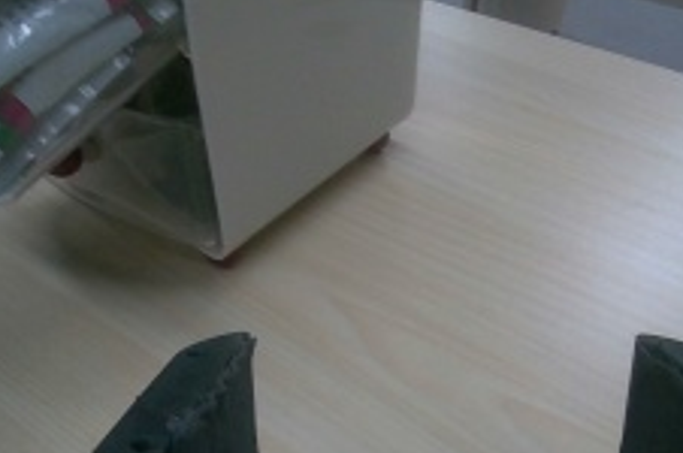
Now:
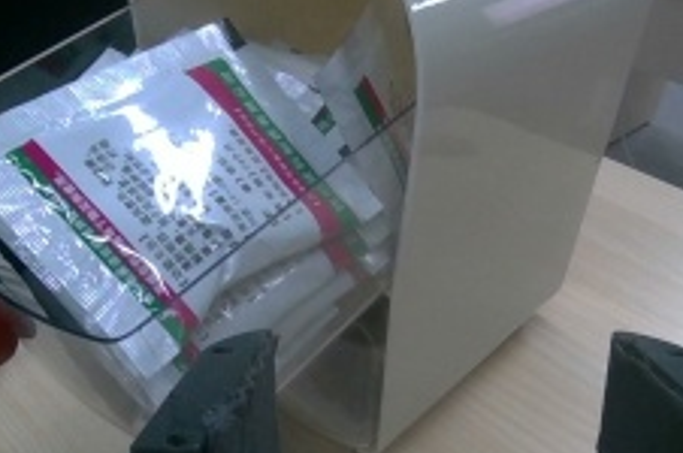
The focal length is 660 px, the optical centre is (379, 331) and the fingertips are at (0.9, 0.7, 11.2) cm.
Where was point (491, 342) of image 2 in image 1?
[339, 154]
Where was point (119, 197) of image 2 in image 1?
out of view
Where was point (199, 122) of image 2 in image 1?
out of view
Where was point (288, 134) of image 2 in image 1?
out of view
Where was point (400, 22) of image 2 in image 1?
out of view
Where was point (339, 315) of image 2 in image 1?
[131, 69]
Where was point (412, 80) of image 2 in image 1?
out of view
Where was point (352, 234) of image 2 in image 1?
out of view
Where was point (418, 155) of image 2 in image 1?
out of view
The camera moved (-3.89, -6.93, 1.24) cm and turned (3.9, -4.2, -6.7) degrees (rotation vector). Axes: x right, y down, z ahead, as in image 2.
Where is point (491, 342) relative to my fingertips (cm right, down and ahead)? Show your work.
Match in image 1: (339, 154)
Lens distortion: small
With the camera's turn undone = (339, 154) rotated by (-3.9, 4.2, 6.7) degrees = (406, 201)
Disparity in y = 201 - 342 = -141 px
Pixels from centre = 201 - 331 = -130 px
Depth = (focal length * move down - pixels from centre * move ahead) / disparity = (660 * (-6.93) - (-130) * 1.24) / (-141) = (-4573.8 - (-161.2)) / (-141) = -4412.6 / (-141) = 31.3 cm
Right of the camera = (x - centre x) * depth / focal length = (491 - 379) * 31.3 / 660 = 5.3 cm
Down from the camera = (y - centre y) * depth / focal length = (342 - 331) * 31.3 / 660 = 0.5 cm
From the fingertips = (right, down, depth) - fingertips = (5.3, 0.5, 31.3) - (0.9, 0.7, 11.2) = (4.4, -0.2, 20.1) cm
Would closing now pinch that exact spot? no
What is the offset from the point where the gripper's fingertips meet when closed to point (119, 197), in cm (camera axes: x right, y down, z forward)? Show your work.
Match in image 1: out of view, so can't triangulate
Depth: about 15.0 cm
Right of the camera = (x - centre x) * depth / focal length = (119 - 379) * 15.0 / 660 = -5.9 cm
Down from the camera = (y - centre y) * depth / focal length = (197 - 331) * 15.0 / 660 = -3.0 cm
From the fingertips = (right, down, depth) - fingertips = (-5.9, -3.0, 15.0) - (0.9, 0.7, 11.2) = (-6.8, -3.7, 3.8) cm
Would closing now pinch that exact spot? no
